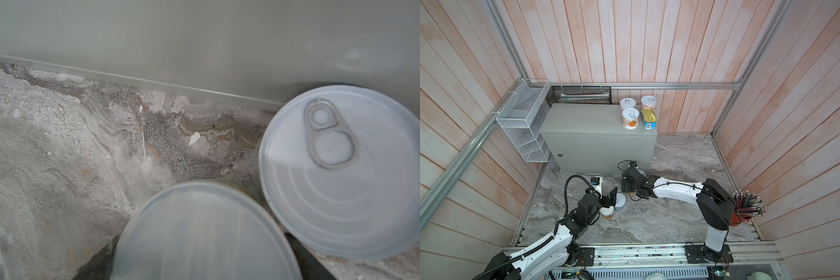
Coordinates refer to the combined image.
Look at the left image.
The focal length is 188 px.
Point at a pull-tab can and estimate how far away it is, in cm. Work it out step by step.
Pixel: (350, 172)
Edges: (340, 256), (360, 88)
Size in pixels = sqrt((360 - 340)^2 + (256 - 88)^2) = 169 px
Physical size ≈ 7.5 cm
Depth = focal length * physical size / size in pixels = 188 * 7.5 / 169 = 8.3 cm
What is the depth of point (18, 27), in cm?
13.2
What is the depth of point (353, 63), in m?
0.081
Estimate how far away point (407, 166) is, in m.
0.083
